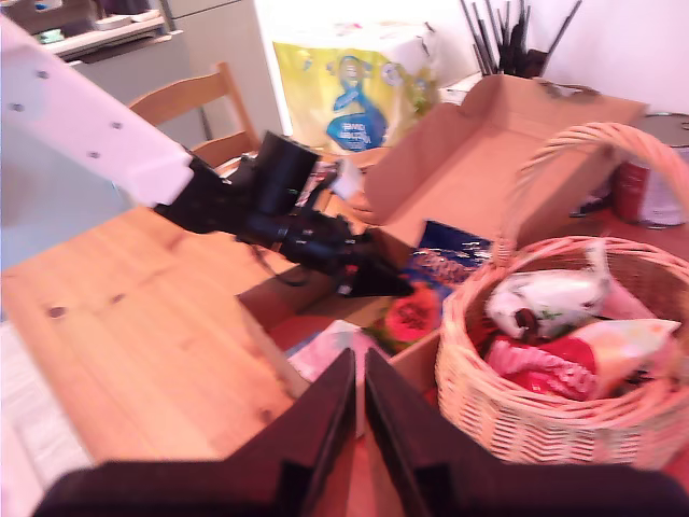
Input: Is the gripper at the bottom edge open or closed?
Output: It looks closed, or nearly so.
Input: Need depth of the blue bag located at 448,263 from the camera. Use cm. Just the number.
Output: 51.0
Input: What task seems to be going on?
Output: Moving packets between a box and basket.
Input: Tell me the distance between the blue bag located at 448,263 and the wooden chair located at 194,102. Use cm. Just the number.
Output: 79.4
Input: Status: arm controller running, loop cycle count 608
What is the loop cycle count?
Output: The loop cycle count is 608.
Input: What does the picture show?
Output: A robot arm reaches into an open cardboard box of packets on a wooden table, next to a wicker basket holding more packets.
